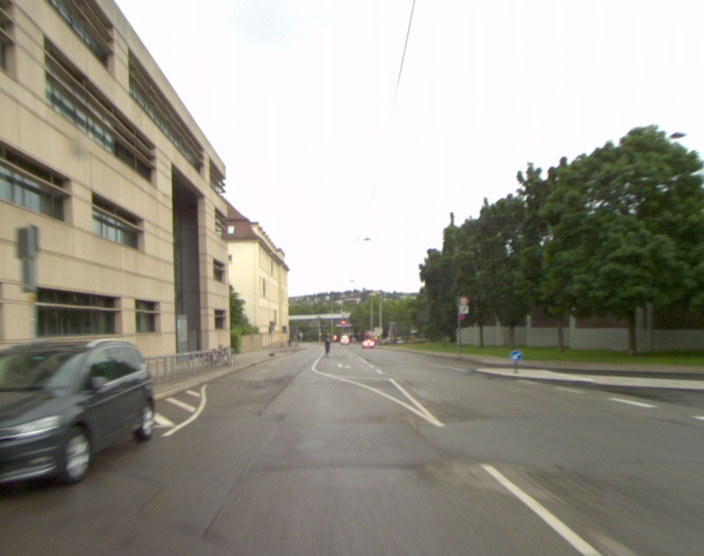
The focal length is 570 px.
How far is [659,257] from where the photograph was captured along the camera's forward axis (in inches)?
1120

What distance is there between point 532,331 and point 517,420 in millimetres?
47446

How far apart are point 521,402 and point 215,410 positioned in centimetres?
870

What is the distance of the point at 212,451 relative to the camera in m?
8.46

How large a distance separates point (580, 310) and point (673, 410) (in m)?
20.6

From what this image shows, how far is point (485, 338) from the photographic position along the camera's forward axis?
62.4 metres

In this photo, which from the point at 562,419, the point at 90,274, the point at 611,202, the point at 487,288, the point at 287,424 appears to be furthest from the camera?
the point at 487,288

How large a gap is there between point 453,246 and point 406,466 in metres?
65.3

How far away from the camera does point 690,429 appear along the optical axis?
11457mm

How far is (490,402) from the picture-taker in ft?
53.7

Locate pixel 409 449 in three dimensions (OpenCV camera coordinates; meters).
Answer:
(0.98, 2.99, 9.67)

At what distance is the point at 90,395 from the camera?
6681mm

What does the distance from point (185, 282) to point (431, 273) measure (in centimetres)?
3551

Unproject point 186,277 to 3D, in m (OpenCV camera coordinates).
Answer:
(-13.72, 0.04, 46.25)

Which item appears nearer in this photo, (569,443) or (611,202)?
(569,443)

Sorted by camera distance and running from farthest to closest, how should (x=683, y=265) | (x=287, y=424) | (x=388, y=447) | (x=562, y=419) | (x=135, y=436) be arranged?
(x=683, y=265) > (x=562, y=419) > (x=287, y=424) > (x=388, y=447) > (x=135, y=436)

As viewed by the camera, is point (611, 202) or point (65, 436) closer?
point (65, 436)

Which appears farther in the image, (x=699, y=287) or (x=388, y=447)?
(x=699, y=287)

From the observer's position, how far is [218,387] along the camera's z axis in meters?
19.4

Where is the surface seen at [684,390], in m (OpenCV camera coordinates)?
(10.96, 3.82, 19.29)

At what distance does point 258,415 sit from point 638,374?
2065 cm

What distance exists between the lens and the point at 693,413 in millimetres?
13735

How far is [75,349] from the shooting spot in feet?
67.0
